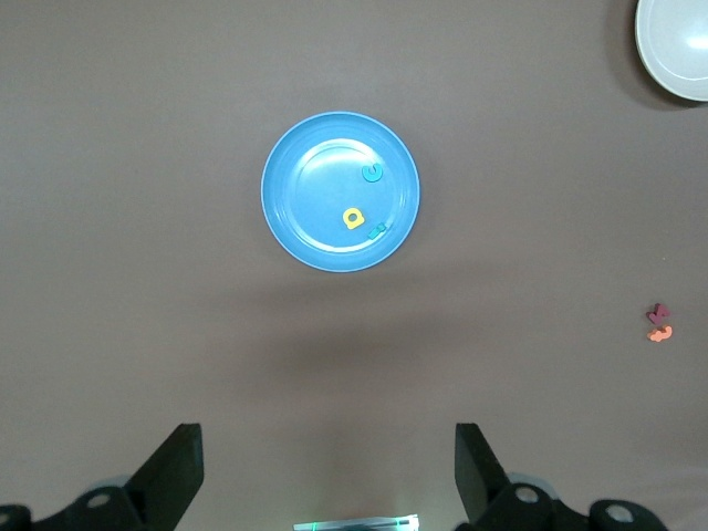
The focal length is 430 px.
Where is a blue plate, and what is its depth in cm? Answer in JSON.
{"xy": [340, 187], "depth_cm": 55.0}
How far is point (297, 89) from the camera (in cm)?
52.9
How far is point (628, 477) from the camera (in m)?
0.654
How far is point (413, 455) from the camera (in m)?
0.640
